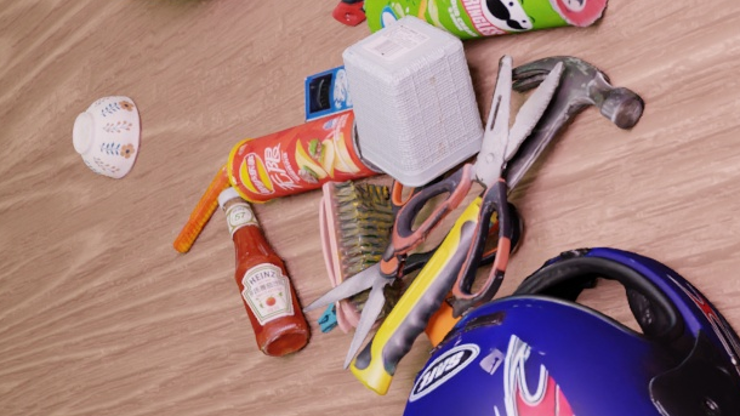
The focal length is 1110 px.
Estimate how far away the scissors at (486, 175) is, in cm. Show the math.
Edge pixels: (544, 74), (478, 298)
Physical size parallel to the image plane ≈ 19.0 cm
Size in the image = √((544 − 478)² + (298 − 74)²) = 234 px
Distance = focal length × physical size ÷ size in the image = 1110 × 19.0 ÷ 234 = 90.1 cm
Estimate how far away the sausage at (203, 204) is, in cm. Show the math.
Edge pixels: (227, 169), (175, 250)
Physical size parallel to the image plane ≈ 11.5 cm
Size in the image = √((227 − 175)² + (250 − 169)²) = 96 px
Distance = focal length × physical size ÷ size in the image = 1110 × 11.5 ÷ 96 = 133.0 cm
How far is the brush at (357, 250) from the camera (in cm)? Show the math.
Edge pixels: (354, 180), (353, 329)
Physical size parallel to the image plane ≈ 14.5 cm
Size in the image = √((354 − 353)² + (329 − 180)²) = 149 px
Distance = focal length × physical size ÷ size in the image = 1110 × 14.5 ÷ 149 = 108.0 cm
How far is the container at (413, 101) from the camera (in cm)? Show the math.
Edge pixels: (390, 22), (429, 182)
Physical size parallel to the image plane ≈ 14.3 cm
Size in the image = √((429 − 390)² + (182 − 22)²) = 165 px
Distance = focal length × physical size ÷ size in the image = 1110 × 14.3 ÷ 165 = 96.2 cm
